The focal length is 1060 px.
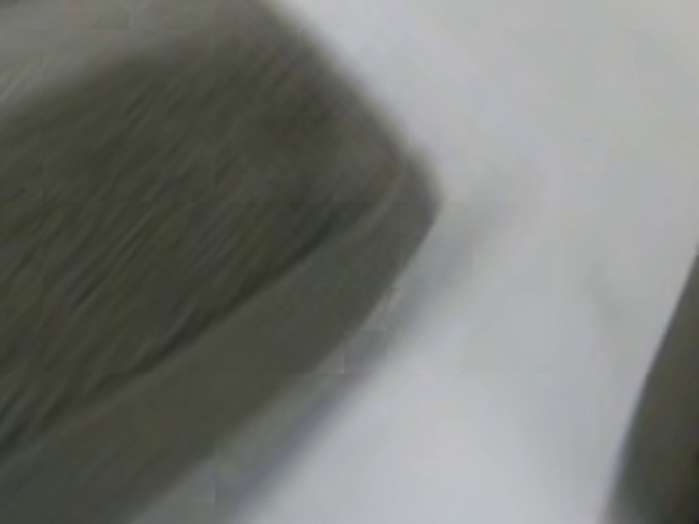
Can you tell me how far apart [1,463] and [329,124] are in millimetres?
137

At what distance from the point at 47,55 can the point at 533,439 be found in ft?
0.498

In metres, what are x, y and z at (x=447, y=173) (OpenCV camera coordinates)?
(0.029, -0.027, 0.314)

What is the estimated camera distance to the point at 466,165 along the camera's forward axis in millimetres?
323

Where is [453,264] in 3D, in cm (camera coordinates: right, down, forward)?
(2.8, 0.0, 29.2)

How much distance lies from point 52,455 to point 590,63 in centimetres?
29.3

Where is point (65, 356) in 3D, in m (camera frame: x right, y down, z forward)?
(-0.053, 0.017, 0.204)

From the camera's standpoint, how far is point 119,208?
23.0 centimetres

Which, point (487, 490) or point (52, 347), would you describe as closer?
point (52, 347)

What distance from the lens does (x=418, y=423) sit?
25.2 cm

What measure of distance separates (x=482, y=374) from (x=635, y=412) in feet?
0.197

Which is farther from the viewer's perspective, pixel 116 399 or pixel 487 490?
pixel 487 490

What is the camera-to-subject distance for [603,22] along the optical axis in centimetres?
45.1

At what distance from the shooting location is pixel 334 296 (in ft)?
0.843

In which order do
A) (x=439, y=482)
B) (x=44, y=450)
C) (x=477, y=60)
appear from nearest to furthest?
(x=44, y=450) → (x=439, y=482) → (x=477, y=60)

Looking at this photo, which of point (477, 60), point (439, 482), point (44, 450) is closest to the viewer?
point (44, 450)

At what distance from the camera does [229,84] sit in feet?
0.895

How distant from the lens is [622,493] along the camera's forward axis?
286mm

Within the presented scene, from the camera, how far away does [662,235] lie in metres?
0.376

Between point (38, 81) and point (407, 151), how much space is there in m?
0.113

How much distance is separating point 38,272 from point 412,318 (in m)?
0.099

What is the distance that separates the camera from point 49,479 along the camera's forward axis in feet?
0.623

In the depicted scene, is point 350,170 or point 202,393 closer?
point 202,393
